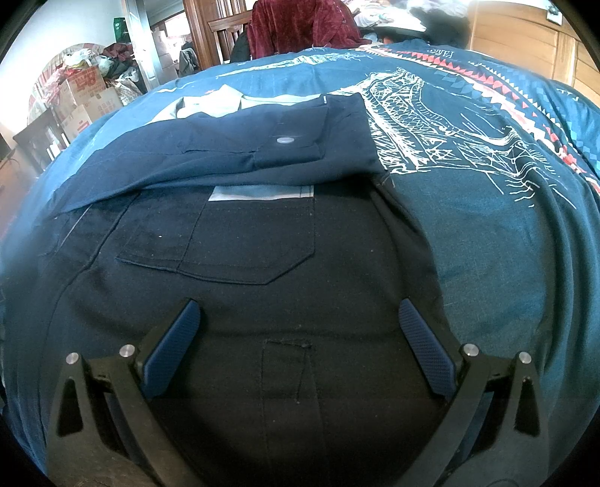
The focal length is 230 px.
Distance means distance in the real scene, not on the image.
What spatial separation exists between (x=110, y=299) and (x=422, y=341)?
17.0cm

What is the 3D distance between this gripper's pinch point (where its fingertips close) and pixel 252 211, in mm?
61

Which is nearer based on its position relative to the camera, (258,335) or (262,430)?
(262,430)

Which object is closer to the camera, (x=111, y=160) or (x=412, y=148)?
(x=412, y=148)

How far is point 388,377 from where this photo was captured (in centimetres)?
7.3

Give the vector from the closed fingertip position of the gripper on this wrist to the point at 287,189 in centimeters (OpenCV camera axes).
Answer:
(-0.7, -6.9, 2.0)

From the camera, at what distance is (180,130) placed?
0.748ft

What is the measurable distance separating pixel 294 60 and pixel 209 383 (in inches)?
33.78

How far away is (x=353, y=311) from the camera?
0.309ft

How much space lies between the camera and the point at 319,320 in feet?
0.31

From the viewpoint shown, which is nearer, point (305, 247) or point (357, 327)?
point (357, 327)

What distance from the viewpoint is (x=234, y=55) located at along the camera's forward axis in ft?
3.64

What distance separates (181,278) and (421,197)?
15.0cm

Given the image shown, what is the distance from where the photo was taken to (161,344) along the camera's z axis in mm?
66

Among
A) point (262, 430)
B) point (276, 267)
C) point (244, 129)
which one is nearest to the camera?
point (262, 430)

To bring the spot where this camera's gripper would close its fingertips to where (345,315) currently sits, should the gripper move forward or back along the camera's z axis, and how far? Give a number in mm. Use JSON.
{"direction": "back", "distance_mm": 36}

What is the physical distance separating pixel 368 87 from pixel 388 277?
30.1cm

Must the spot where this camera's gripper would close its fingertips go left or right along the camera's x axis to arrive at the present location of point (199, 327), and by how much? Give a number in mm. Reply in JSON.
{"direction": "left", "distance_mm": 46}

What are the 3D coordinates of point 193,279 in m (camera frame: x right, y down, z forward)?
(-0.054, 0.021, 0.112)

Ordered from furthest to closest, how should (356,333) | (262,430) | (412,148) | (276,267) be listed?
(412,148) → (276,267) → (356,333) → (262,430)

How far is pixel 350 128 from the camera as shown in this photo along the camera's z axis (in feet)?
0.58

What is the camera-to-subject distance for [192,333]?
0.09 m

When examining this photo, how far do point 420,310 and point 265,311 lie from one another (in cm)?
6.6

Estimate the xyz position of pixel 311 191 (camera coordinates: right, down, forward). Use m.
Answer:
(0.009, -0.030, 0.145)

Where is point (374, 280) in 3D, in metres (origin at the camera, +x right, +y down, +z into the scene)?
(0.036, 0.019, 0.102)

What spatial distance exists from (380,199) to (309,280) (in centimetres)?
6.8

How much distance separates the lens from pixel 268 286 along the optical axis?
10.6 cm
